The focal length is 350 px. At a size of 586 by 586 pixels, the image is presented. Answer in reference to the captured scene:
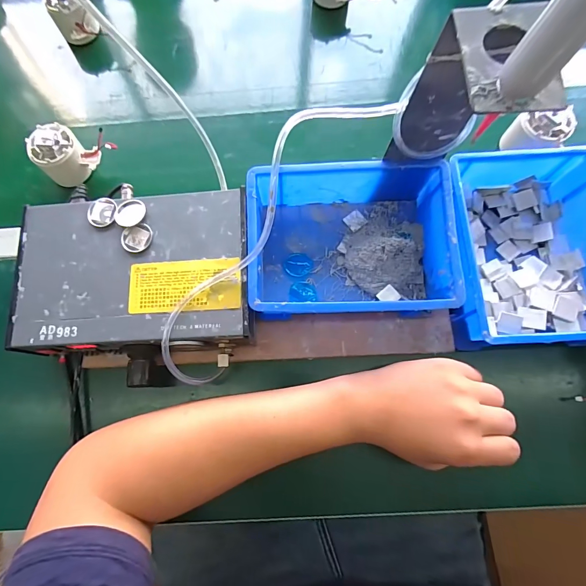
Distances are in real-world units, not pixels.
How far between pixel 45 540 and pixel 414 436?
29.0 centimetres

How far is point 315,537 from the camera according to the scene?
43.8 centimetres

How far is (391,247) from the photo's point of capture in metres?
0.365

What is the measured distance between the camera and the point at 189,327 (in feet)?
1.023

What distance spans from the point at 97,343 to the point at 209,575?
337 mm

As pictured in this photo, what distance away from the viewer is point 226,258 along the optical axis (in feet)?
1.085

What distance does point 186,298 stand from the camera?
0.319m

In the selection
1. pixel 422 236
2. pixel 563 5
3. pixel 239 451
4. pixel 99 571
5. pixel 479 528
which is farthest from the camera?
pixel 479 528

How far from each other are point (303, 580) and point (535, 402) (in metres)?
0.403

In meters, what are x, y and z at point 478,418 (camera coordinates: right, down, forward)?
(0.143, 0.099, 0.278)

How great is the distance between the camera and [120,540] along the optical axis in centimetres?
24.0

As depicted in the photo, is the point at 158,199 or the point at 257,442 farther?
the point at 158,199

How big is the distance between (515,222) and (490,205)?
0.107ft

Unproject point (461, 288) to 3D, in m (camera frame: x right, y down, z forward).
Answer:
(0.150, -0.003, 0.327)

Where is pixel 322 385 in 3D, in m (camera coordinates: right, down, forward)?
(0.026, 0.087, 0.321)

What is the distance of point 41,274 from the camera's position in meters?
0.327

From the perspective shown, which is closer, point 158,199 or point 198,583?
point 158,199

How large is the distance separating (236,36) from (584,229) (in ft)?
1.629

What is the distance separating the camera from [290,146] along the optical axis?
1.490 feet

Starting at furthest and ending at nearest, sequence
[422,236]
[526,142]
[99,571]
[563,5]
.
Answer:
[526,142] > [422,236] > [99,571] > [563,5]

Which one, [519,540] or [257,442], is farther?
[519,540]

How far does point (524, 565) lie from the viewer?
0.474m

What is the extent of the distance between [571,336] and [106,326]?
1.395 ft
